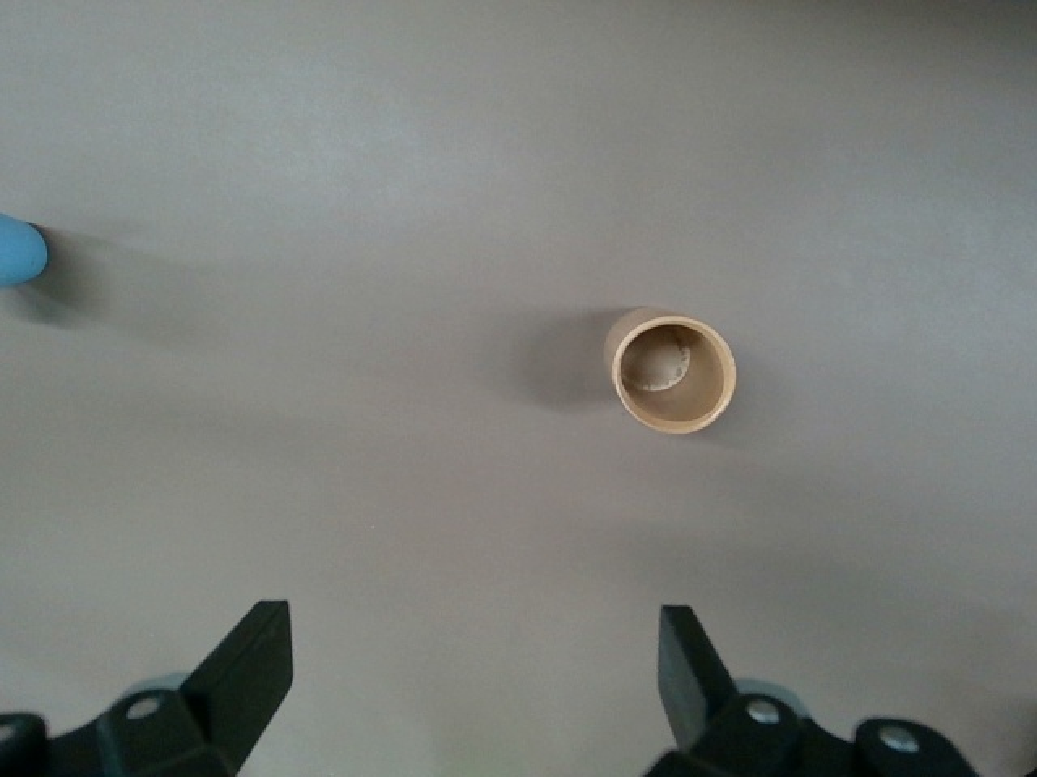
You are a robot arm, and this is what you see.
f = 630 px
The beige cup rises 123 millimetres from the table.
